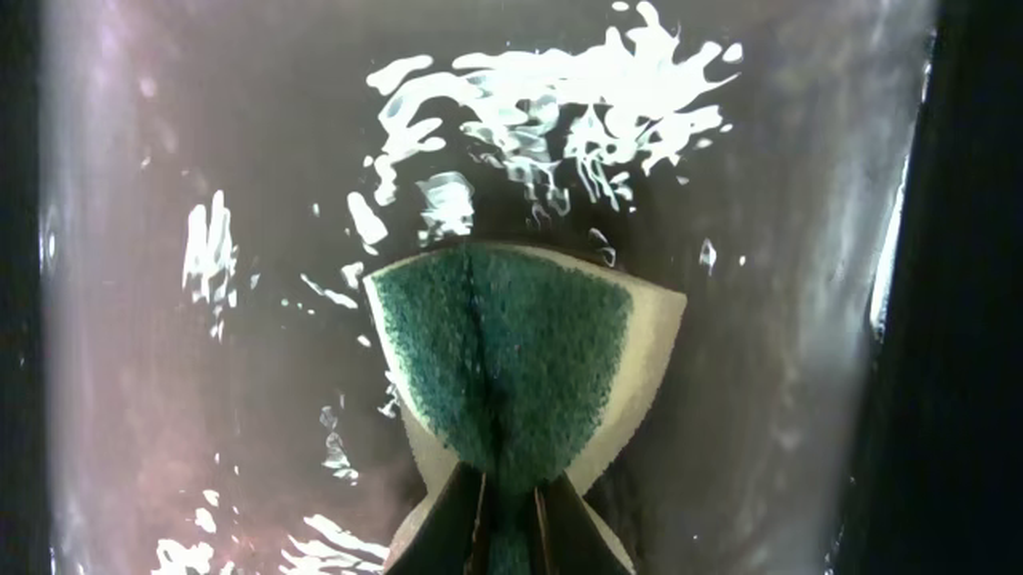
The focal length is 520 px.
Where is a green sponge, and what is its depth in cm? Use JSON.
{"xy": [528, 336], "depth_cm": 8.5}
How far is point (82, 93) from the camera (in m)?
0.11
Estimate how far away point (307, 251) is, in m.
0.11
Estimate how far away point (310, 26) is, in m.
0.10
